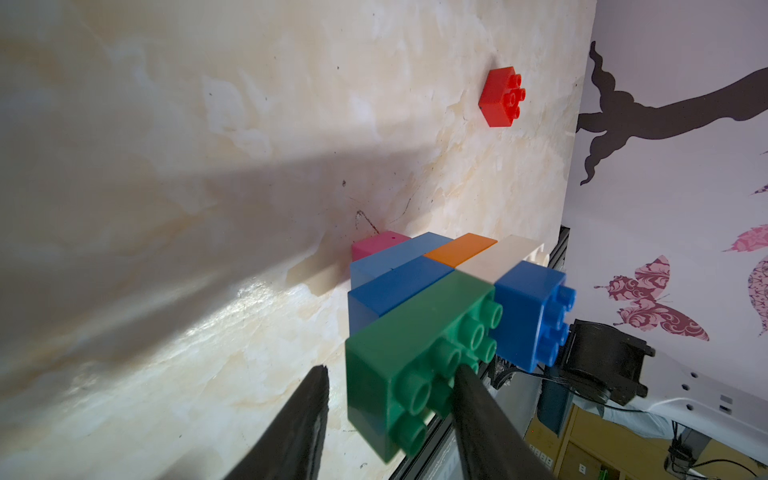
**Question:** Are you pointing at the blue oblong plastic brick at x=390, y=289 closely enough that the miss is under 4 cm? Yes or no?
**Answer:** Yes

**Question:** Figure out the three-component gripper-frame offset to the green brick at x=406, y=352. In centimeters, please. No need to be exact.
**Answer:** That's 1 cm to the right, 2 cm up and 1 cm back.

